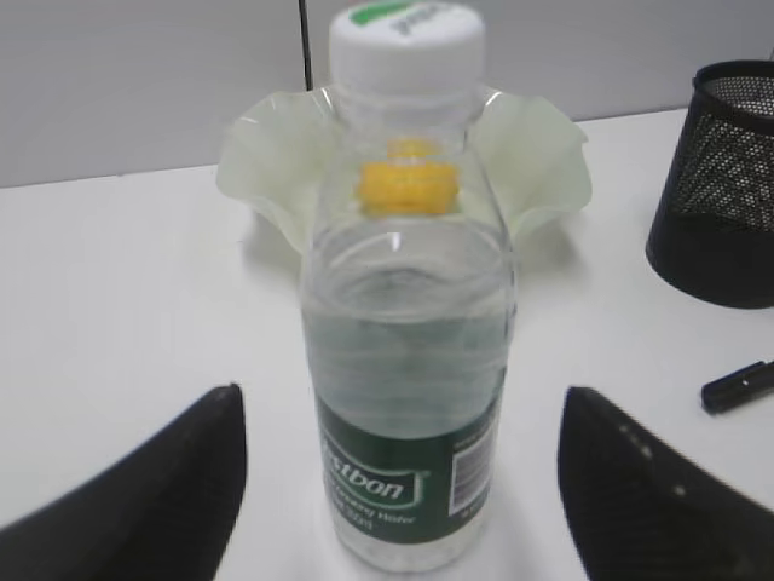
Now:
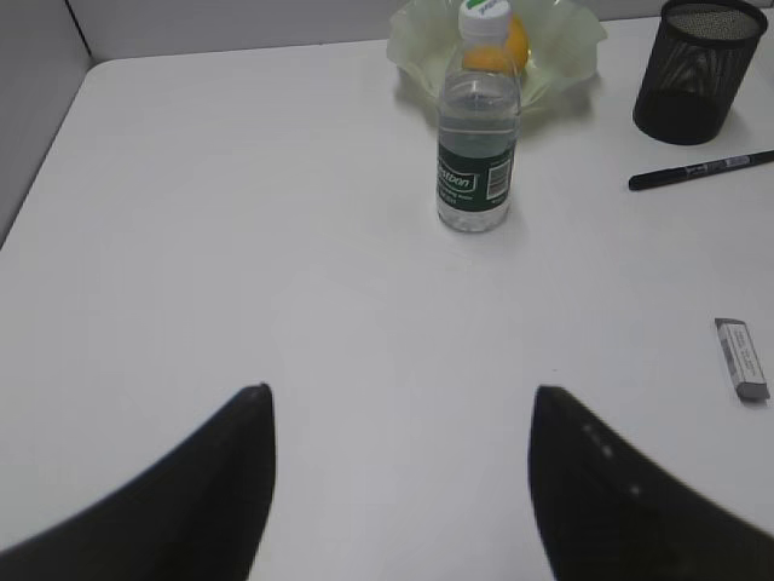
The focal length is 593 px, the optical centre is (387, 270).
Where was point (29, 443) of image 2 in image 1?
out of view
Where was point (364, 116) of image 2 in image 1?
[185, 296]
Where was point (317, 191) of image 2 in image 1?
[52, 490]
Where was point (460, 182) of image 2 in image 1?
[379, 488]
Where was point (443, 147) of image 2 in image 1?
[329, 408]
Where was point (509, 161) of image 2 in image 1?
[494, 423]
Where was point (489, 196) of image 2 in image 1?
[454, 508]
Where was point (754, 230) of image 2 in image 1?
out of view
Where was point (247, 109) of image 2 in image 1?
out of view
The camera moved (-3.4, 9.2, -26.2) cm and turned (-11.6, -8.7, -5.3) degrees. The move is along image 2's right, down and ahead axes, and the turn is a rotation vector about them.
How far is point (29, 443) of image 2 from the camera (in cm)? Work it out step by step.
In image 1: out of view, so can't triangulate
Estimated depth ≈ 37.1 cm
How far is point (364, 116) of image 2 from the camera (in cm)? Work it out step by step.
In image 1: (185, 296)
Lens distortion: small
Corrected for the turn = (185, 296) rotated by (11.6, 8.7, 5.3) degrees = (283, 162)
Parallax in x = 283 - 364 = -81 px
Pixels from centre = 283 - 387 = -104 px
Depth = (focal length · move right - pixels from centre · move ahead) / parallax = (593 · (-3.4) - (-104) · (-26.2)) / (-81) = (-2016.2 - 2724.8) / (-81) = -4741 / (-81) = 58.5 cm
